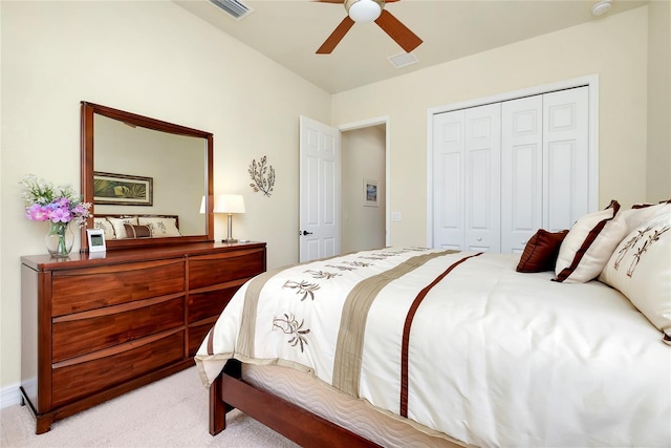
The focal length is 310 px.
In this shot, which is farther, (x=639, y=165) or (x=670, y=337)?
(x=639, y=165)

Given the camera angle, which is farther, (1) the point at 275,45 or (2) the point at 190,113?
(1) the point at 275,45

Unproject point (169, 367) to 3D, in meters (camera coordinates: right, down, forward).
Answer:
(-1.12, 0.97, 2.06)

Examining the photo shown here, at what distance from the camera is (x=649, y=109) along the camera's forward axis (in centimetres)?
255

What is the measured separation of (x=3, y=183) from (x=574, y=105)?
4.43 meters

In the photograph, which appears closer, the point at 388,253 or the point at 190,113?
the point at 388,253

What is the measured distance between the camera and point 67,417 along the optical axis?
166 cm

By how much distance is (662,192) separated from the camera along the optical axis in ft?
7.45

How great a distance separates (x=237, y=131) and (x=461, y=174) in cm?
250

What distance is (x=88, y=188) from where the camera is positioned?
2072 mm

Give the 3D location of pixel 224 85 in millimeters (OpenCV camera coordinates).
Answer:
(-1090, -1363, 3021)

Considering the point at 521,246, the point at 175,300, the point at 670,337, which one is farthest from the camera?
the point at 521,246

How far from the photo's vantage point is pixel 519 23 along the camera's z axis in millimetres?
2832

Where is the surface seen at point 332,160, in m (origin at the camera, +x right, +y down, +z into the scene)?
(-0.04, -0.88, 4.22)

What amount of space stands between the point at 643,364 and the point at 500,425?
36 centimetres

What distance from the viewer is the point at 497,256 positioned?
2.14 m

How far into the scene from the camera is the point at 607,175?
9.11 feet

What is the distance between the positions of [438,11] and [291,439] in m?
3.26

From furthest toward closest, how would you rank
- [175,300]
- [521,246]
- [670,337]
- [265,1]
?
[521,246], [265,1], [175,300], [670,337]

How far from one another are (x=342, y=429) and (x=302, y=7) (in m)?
3.02

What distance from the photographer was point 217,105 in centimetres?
295

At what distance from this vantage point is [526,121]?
123 inches

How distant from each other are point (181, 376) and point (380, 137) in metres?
4.90
